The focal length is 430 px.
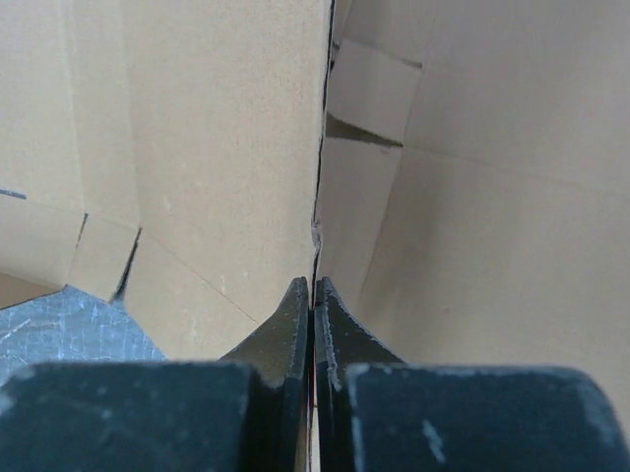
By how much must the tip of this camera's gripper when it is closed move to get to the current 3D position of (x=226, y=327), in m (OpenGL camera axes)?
(-0.054, -0.041, -0.118)

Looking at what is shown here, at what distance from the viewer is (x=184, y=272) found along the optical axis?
292 mm

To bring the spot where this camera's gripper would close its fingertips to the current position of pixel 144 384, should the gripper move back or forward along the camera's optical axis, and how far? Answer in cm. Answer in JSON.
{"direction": "back", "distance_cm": 11.7}

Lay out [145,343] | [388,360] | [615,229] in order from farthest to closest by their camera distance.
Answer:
[145,343] > [615,229] > [388,360]

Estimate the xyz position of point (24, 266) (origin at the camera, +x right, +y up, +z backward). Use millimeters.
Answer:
(-235, -25, -341)

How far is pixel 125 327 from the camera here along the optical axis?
318 millimetres

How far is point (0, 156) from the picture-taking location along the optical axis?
0.344 metres

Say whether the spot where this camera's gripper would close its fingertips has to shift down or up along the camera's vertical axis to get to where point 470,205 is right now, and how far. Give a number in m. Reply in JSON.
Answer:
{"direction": "up", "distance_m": 0.037}

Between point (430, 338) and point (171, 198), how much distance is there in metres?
0.193

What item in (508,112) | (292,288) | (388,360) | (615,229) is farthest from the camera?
(508,112)

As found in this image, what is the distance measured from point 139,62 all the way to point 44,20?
91 millimetres

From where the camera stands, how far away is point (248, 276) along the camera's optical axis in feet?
0.840

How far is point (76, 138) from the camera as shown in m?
0.321

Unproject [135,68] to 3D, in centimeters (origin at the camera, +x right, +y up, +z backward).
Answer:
(-12.1, 11.3, -28.6)

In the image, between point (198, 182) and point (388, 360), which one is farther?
point (198, 182)

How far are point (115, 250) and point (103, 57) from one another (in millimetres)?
138

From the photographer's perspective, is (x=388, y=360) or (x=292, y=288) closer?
(x=388, y=360)

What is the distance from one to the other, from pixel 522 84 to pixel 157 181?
0.824 feet

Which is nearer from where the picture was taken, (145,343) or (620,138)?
(620,138)

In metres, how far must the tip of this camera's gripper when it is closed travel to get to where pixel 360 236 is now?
0.135

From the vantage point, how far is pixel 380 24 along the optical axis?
0.968 ft

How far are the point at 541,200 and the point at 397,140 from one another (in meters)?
0.097

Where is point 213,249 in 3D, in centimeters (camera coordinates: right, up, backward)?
(-6.5, -0.9, -27.2)

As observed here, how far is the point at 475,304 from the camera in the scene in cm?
26.1

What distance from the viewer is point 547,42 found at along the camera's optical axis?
0.896 ft

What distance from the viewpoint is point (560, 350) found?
24.9 centimetres

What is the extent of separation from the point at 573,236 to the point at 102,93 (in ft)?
1.079
